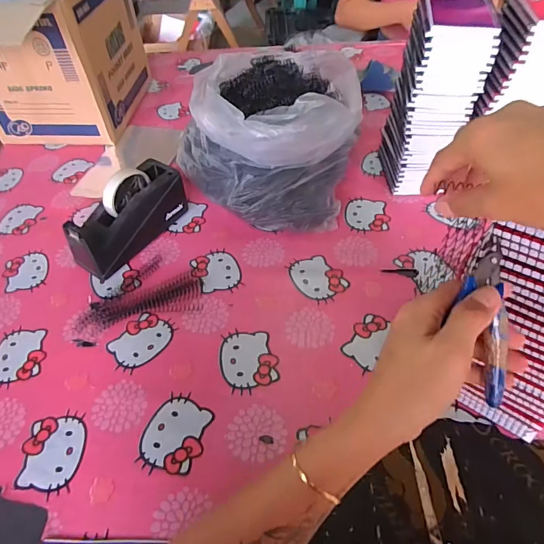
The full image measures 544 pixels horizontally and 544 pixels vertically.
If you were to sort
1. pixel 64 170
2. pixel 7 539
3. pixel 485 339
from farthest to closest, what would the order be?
pixel 64 170, pixel 7 539, pixel 485 339

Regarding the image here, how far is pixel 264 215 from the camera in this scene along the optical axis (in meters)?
0.666

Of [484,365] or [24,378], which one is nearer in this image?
[484,365]

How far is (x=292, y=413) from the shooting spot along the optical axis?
0.500m

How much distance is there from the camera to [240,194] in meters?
0.647

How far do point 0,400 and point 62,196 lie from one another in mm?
429

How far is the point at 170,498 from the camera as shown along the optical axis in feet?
1.451

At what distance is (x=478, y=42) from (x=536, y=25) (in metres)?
0.070

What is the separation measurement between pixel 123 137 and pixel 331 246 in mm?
611

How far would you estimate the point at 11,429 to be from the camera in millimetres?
491

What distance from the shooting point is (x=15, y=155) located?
2.905ft

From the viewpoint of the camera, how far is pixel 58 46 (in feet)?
2.372

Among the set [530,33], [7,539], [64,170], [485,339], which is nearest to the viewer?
[485,339]

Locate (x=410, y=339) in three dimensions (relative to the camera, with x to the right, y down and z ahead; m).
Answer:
(0.093, 0.045, 0.285)

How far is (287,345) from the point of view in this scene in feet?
1.825

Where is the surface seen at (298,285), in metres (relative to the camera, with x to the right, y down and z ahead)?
(0.037, 0.018, 0.618)

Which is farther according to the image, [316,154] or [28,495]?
[316,154]

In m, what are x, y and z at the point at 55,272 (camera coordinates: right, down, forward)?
(-0.371, -0.001, 0.655)

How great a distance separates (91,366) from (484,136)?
52.1 cm

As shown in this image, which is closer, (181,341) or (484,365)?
(484,365)

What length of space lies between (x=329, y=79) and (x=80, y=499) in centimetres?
75.7

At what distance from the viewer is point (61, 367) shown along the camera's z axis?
0.540 metres

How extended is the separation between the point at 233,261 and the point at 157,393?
23.8cm
